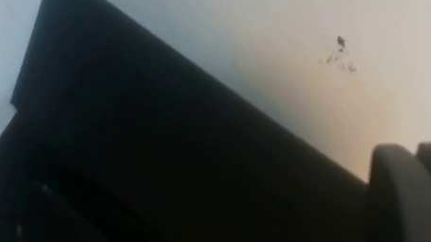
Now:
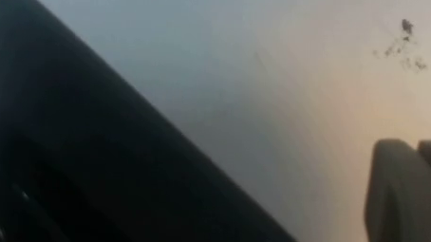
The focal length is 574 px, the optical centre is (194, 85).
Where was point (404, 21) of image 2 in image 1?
[339, 37]
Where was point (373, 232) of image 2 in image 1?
on the gripper
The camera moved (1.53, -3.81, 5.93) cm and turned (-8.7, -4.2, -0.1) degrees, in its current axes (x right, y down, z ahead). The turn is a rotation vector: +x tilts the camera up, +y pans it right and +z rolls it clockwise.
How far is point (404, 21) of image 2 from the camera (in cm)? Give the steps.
Match in image 1: (339, 37)
Lens distortion: small
Corrected for the turn = (339, 37) rotated by (8.7, 4.2, 0.1) degrees = (389, -54)
Disparity in y = -54 - 21 = -75 px
Pixels from centre = -54 - 85 = -139 px
Depth = (focal length * move down - pixels from centre * move ahead) / disparity = (574 * (-3.81) - (-139) * 5.93) / (-75) = (-2186.94 - (-824.27)) / (-75) = -1362.67 / (-75) = 18.2 cm
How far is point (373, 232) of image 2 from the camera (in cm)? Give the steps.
Match in image 1: it moves with the camera, so can't triangulate
Depth ~ 11.5 cm
